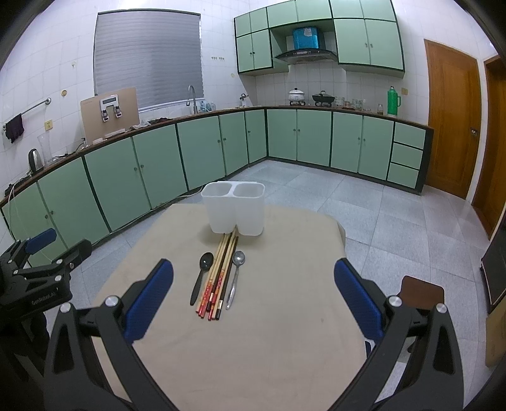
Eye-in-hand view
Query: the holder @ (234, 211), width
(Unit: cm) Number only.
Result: 14.7
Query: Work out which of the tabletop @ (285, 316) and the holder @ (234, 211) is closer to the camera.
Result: tabletop
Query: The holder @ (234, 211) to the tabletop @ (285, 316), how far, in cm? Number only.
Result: 27.3
